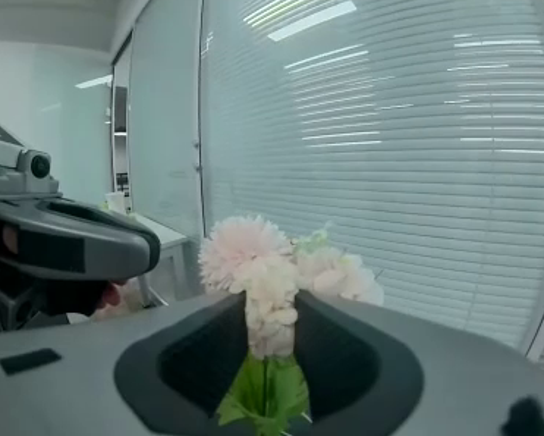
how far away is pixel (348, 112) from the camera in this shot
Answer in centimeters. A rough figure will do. ~48 cm
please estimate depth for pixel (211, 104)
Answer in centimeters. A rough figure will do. ~79 cm
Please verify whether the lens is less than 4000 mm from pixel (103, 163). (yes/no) yes
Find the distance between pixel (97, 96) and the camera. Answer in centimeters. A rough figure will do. ~187 cm
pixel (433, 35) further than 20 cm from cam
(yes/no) yes
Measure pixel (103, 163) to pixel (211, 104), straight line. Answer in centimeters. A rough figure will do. ~214 cm
